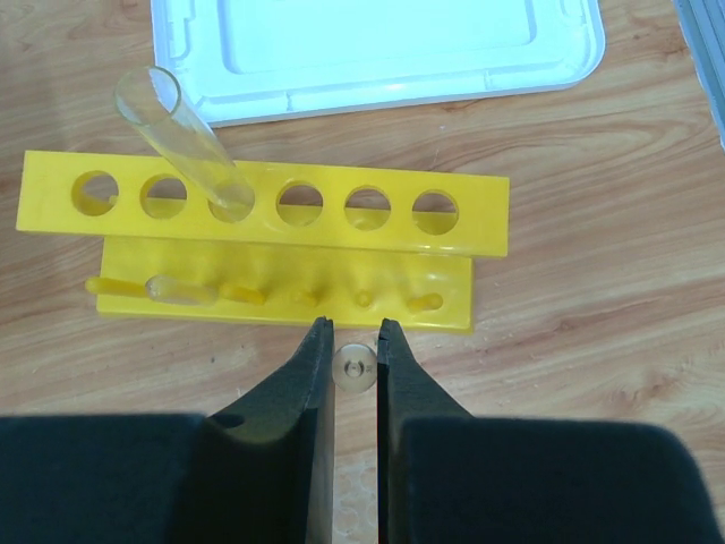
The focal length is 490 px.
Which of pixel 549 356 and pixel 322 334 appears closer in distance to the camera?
pixel 322 334

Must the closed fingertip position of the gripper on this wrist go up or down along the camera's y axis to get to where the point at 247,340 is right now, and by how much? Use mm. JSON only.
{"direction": "down", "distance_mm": 25}

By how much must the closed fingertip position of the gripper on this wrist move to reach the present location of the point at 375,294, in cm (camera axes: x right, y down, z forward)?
(0.9, -0.5, 15.1)

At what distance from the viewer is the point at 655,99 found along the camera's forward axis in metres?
0.33

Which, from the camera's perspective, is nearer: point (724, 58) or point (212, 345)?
point (212, 345)

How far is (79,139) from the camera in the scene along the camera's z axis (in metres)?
0.33

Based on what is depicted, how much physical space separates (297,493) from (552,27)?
35.3cm

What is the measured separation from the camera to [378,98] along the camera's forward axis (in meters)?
0.32

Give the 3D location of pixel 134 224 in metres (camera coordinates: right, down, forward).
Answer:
(-0.105, -0.022, 0.227)

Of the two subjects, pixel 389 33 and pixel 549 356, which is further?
pixel 389 33

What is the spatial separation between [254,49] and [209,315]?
18.0 cm

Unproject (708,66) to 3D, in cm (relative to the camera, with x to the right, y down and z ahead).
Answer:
(25.9, -15.4, 35.0)

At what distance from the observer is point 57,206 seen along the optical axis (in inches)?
8.96

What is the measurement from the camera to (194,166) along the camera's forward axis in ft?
0.57

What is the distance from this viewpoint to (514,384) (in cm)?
30.7

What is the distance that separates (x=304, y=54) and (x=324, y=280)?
0.15 meters

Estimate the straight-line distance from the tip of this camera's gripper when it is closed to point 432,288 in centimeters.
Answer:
15.7

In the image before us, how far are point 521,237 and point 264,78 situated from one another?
0.657 ft

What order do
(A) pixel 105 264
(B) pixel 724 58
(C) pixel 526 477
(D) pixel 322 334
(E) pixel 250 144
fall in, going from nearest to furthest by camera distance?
1. (C) pixel 526 477
2. (D) pixel 322 334
3. (A) pixel 105 264
4. (E) pixel 250 144
5. (B) pixel 724 58

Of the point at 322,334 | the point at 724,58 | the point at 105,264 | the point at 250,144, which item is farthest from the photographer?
the point at 724,58

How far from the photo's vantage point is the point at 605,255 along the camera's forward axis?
316 mm

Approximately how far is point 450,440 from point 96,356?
32.9 centimetres

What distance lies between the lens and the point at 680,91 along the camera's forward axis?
1.076 feet

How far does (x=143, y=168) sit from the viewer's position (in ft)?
0.75

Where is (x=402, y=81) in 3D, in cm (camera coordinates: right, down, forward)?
(2.7, -12.8, 32.4)

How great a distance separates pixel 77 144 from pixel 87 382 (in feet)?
0.51

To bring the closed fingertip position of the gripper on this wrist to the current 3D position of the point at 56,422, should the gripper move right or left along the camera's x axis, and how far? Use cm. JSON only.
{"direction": "left", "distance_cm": 2.1}
